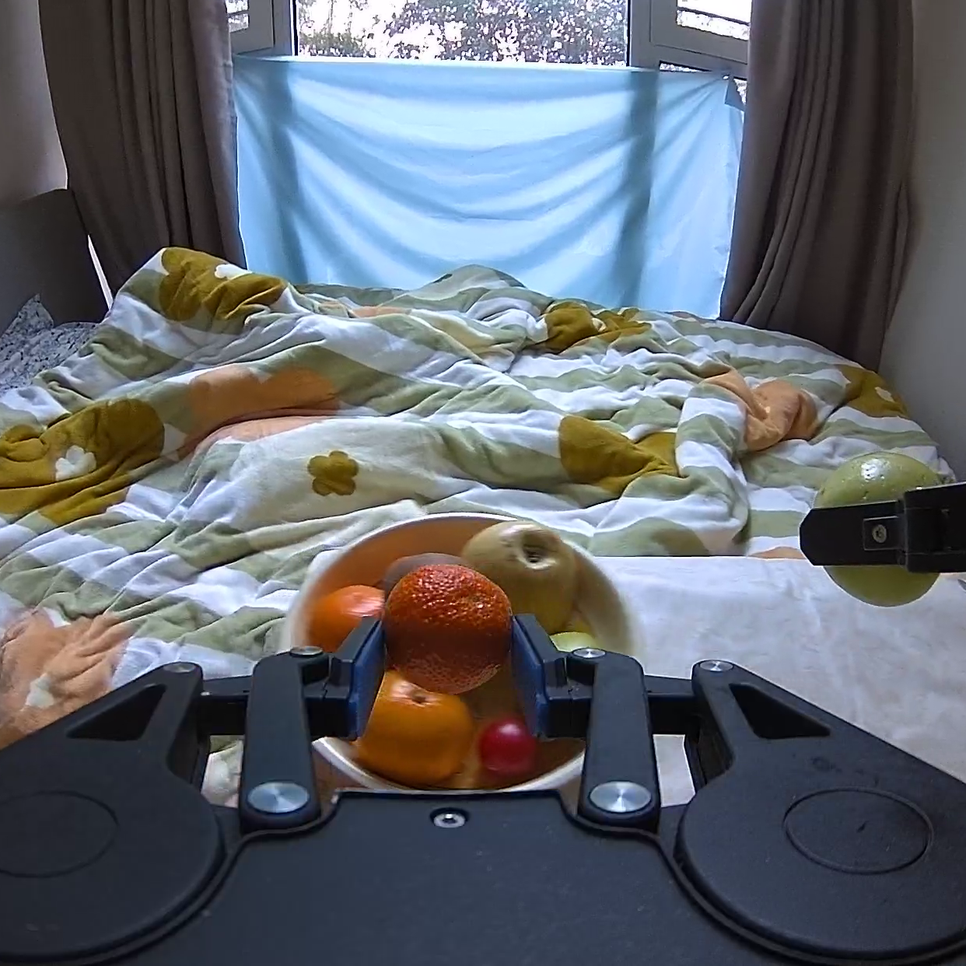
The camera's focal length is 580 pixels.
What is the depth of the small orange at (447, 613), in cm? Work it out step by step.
Real size ≈ 3.3 cm
Edges: (447, 565), (447, 692)
Size in the image = 692 − 565 = 127 px
Depth = focal length × real size / size in the image = 580 × 3.3 / 127 = 15.1 cm
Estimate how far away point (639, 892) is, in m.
0.05
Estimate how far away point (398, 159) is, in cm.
127.9
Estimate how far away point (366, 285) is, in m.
1.48
